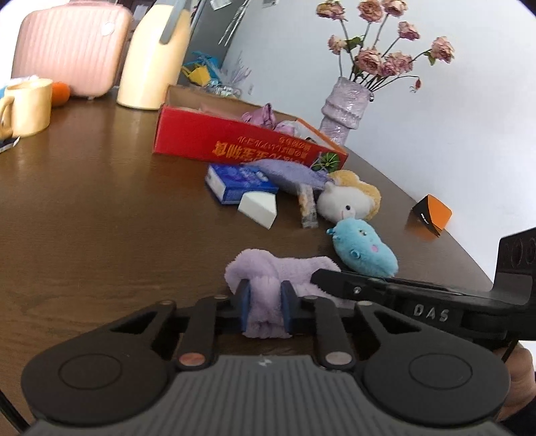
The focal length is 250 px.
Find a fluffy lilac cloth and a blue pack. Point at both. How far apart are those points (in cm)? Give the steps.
Fluffy lilac cloth: pixel (265, 270), depth ~ 14.9 cm
Blue pack: pixel (227, 182), depth ~ 27.2 cm
Difference in the image plane ~ 8.4 cm
Depth difference = 27.2 - 14.9 = 12.3 cm
Straight-line distance = sqrt(difference in the image plane**2 + depth difference**2) = sqrt(8.4**2 + 12.3**2) = 14.9 cm
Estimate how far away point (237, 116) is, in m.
0.52
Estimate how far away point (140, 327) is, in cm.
8.2
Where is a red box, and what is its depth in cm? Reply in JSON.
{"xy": [187, 132], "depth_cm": 32.2}
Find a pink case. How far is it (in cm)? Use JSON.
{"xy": [90, 56], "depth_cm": 35.7}
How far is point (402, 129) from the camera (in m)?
0.76
